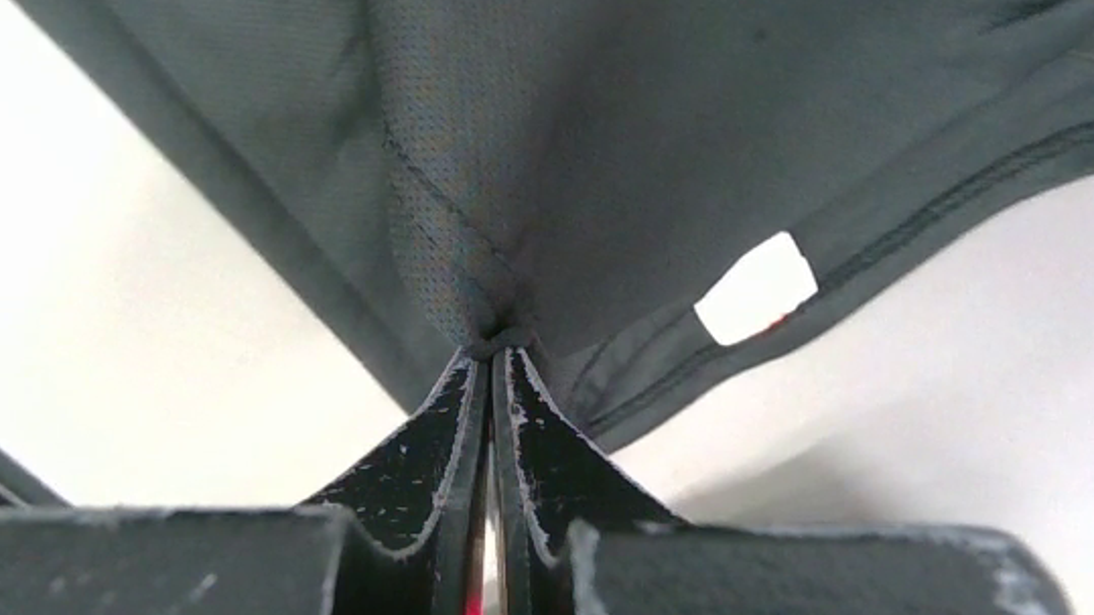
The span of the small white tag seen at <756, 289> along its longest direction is 3cm.
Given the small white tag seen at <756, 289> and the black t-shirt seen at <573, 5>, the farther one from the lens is the small white tag.
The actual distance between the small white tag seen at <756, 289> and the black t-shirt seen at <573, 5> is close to 9cm.
